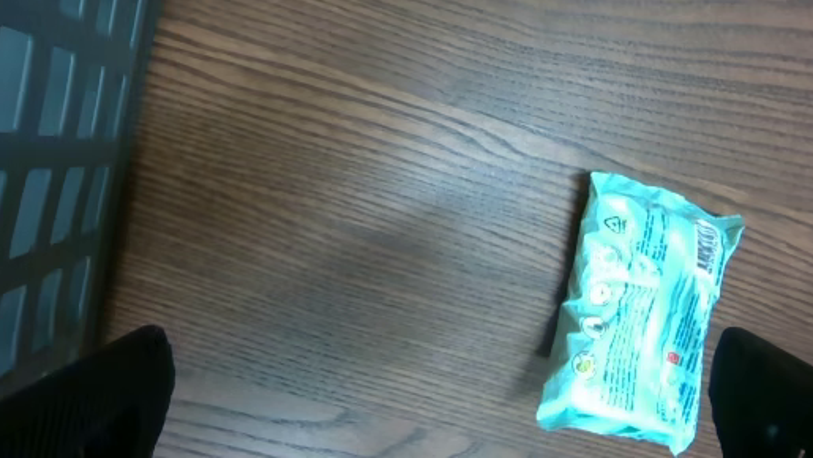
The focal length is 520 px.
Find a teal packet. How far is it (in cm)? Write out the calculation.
Position in the image: (659, 245)
Edges: (567, 299), (706, 330)
Size in pixels = sqrt((706 - 567)^2 + (330 - 299)^2) = 142 px
Actual size ≈ 6.8 cm
Distance from the camera = focal length * actual size / size in pixels = 520 * 6.8 / 142 = 24.9 cm
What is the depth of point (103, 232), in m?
0.237
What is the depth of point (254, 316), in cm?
25.7
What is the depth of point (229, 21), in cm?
25.4
